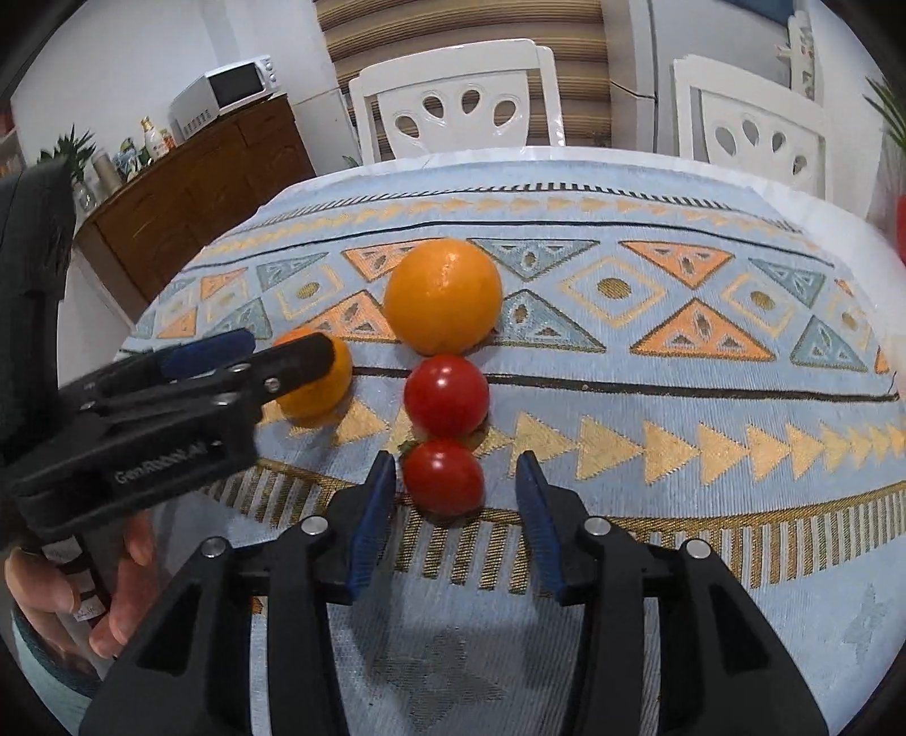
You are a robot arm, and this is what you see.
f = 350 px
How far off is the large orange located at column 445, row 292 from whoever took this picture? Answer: 14.3 centimetres
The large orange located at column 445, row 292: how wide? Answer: 5.2 centimetres
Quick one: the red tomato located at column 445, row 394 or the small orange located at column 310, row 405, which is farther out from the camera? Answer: the small orange
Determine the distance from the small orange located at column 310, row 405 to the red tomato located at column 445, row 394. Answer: 6.8 centimetres
